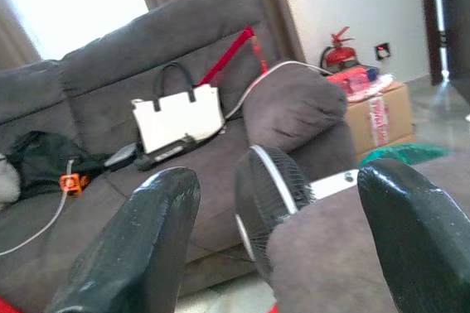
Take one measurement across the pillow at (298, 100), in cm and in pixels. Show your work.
True size ≈ 25.6 cm
Edges: (247, 132), (330, 82)
Apparent size = √((330 - 247)² + (132 - 82)²) = 97 px
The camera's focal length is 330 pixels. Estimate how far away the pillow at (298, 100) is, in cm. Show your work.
Distance = focal length × true size / apparent size = 330 × 25.6 / 97 = 87.1 cm
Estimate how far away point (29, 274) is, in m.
0.917
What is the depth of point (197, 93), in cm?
116.1
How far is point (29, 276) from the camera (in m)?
0.916
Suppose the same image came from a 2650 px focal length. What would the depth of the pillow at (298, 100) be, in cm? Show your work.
Distance = focal length × true size / apparent size = 2650 × 25.6 / 97 = 699.4 cm
